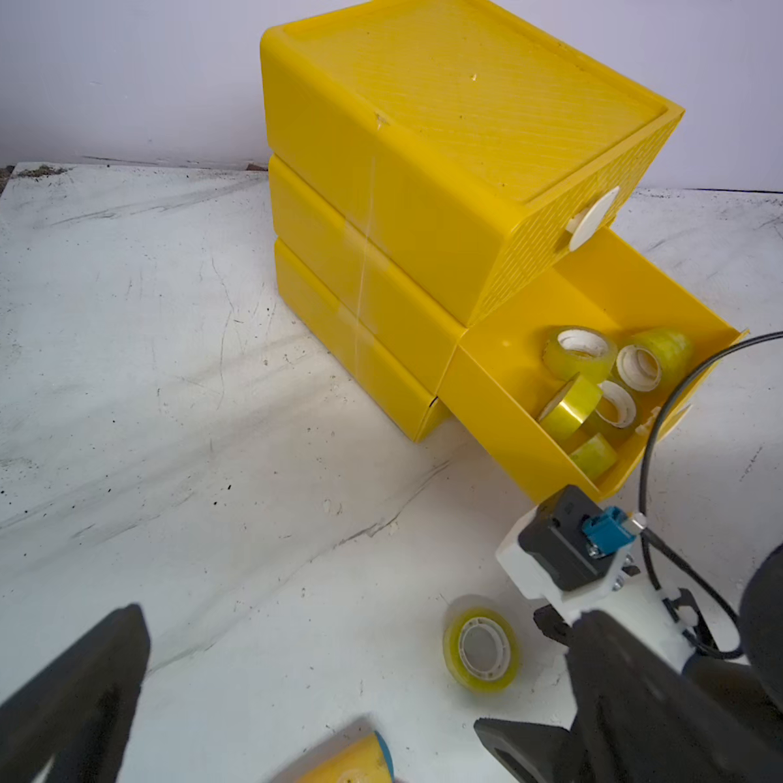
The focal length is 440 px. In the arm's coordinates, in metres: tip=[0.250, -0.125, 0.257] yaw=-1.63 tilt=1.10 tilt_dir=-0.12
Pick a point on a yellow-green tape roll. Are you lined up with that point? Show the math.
Yellow-green tape roll: at (580, 352)
Spot straight below the gripper: (319, 697)
Offset right in the image ≈ 0.187 m
Offset up in the image ≈ 0.207 m
Image right, in the arm's axes = (cos(yaw), sin(yaw)) = (cos(-1.63), sin(-1.63)) = (-0.059, -0.998)
Image up, in the arm's axes = (-sin(yaw), cos(yaw)) = (0.998, -0.059)
Move = offset right × image right + offset up × image up = 0.187 × (-0.059, -0.998) + 0.207 × (0.998, -0.059) = (0.196, -0.199) m
Target = tip + move = (0.250, -0.125) + (0.196, -0.199) = (0.446, -0.324) m
Distance to move = √(0.196² + (-0.199)²) = 0.279 m
Lined up (within 0.02 m)? 0.279 ≥ 0.02, so no
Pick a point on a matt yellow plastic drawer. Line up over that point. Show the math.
Matt yellow plastic drawer: at (410, 406)
Spot straight below the gripper: (319, 697)
Offset right in the image ≈ 0.059 m
Offset up in the image ≈ 0.179 m
Image right, in the arm's axes = (cos(yaw), sin(yaw)) = (cos(-1.63), sin(-1.63)) = (-0.059, -0.998)
Image up, in the arm's axes = (-sin(yaw), cos(yaw)) = (0.998, -0.059)
Move = offset right × image right + offset up × image up = 0.059 × (-0.059, -0.998) + 0.179 × (0.998, -0.059) = (0.175, -0.069) m
Target = tip + move = (0.250, -0.125) + (0.175, -0.069) = (0.425, -0.194) m
Distance to move = √(0.175² + (-0.069)²) = 0.188 m
Lined up already (within 0.02 m)? 0.188 ≥ 0.02, so no
